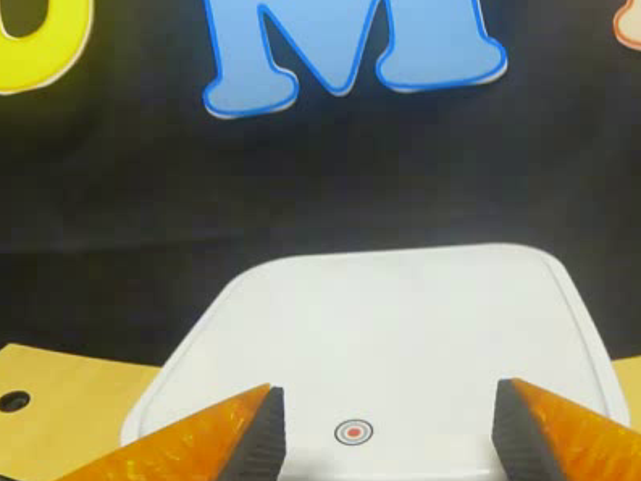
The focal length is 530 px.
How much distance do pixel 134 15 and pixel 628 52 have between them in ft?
1.79

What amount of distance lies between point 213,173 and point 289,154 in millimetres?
95

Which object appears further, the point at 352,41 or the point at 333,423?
the point at 352,41

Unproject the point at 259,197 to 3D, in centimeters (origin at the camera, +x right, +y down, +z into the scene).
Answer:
(-7.1, -5.4, 58.9)

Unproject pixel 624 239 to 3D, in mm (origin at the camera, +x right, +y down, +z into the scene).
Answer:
(345, 8, 521)

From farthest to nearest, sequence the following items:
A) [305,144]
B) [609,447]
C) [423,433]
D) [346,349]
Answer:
[305,144], [346,349], [423,433], [609,447]

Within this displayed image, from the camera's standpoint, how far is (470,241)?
22.45 inches

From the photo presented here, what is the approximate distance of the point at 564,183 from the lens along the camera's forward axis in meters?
0.52

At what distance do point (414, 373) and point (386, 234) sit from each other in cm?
38.7

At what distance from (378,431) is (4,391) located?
67.7 cm

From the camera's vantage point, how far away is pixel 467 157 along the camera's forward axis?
52.6 cm

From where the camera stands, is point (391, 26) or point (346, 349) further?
point (391, 26)

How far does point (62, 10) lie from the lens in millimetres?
502

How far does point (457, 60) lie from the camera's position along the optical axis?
1.572 ft

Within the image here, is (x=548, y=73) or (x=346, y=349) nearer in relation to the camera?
(x=346, y=349)

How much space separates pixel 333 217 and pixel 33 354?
550 millimetres

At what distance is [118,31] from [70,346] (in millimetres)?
542

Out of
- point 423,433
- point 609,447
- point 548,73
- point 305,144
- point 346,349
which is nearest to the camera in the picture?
point 609,447

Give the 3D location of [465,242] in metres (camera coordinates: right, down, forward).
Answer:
(0.164, 0.005, 0.572)

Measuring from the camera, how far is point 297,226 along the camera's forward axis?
1.965 feet

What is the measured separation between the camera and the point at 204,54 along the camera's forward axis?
0.52 meters

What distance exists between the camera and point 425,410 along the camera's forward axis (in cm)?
18.6

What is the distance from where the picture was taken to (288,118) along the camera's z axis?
1.765 ft
